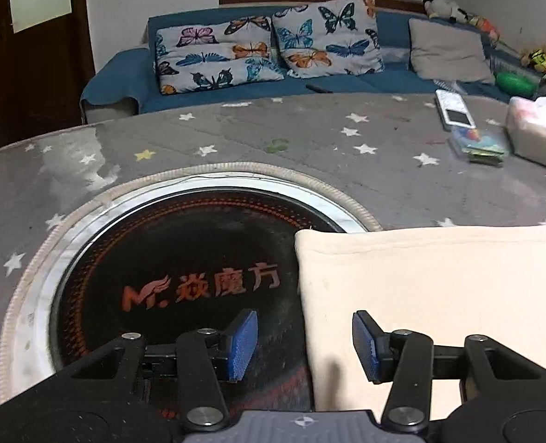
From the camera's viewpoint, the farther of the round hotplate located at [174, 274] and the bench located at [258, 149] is the bench.
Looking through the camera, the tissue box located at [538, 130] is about 345 mm away.
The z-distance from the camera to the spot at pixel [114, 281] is 237 mm.
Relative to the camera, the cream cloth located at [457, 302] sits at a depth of 203 mm.
